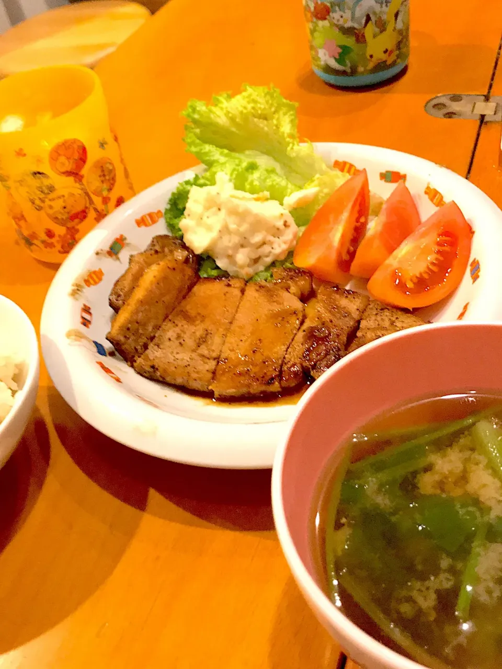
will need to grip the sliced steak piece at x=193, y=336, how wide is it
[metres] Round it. Approx. 0.03 metres
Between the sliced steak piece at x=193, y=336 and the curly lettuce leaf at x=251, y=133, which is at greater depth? The curly lettuce leaf
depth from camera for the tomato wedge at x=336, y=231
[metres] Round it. Approx. 0.42 metres
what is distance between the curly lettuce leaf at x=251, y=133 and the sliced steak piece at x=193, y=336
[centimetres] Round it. Approx. 14 centimetres
